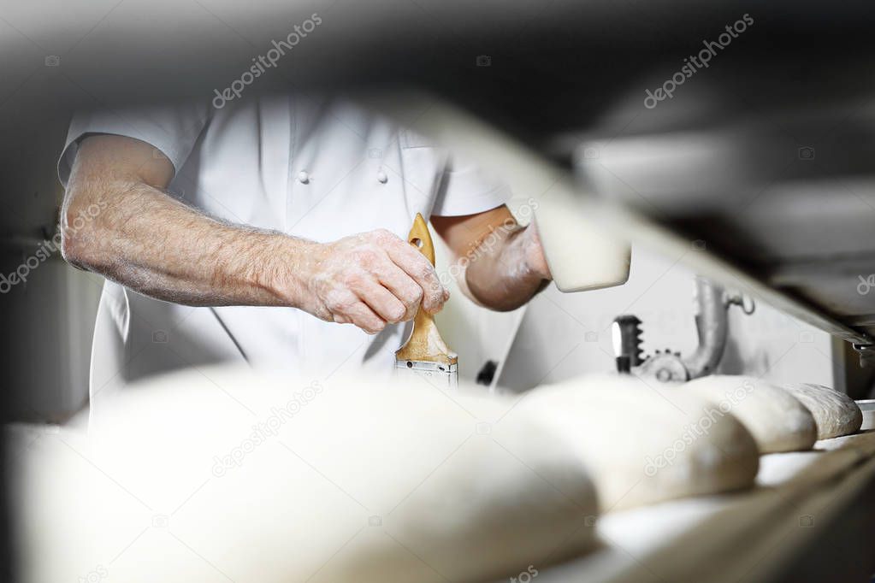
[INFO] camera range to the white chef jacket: 1.171 meters
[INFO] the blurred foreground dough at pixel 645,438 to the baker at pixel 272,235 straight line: 0.401 meters
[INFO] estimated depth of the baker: 1.136 meters
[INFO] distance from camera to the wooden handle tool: 1.127 meters
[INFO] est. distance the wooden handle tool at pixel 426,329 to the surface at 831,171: 0.402 meters
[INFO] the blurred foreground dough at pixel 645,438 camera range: 1.092 meters
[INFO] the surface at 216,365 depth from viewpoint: 1.182 meters
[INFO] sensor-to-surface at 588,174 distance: 1.122 meters
